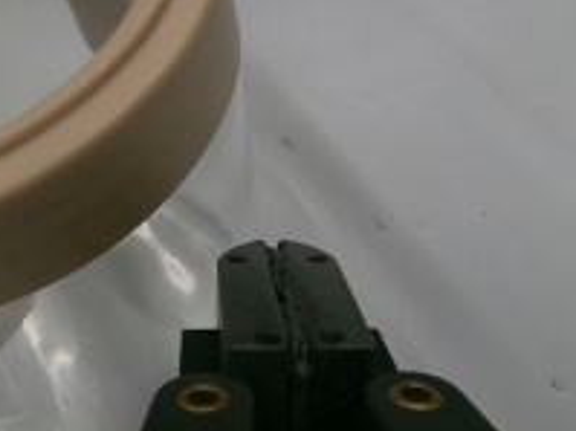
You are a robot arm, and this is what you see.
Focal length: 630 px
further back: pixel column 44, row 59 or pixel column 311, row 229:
pixel column 44, row 59
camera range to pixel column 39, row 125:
7 centimeters
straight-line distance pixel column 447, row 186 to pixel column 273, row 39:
7 centimeters
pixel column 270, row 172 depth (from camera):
17 centimeters
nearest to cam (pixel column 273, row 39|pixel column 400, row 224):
pixel column 400, row 224
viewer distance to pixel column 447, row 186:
17 centimeters
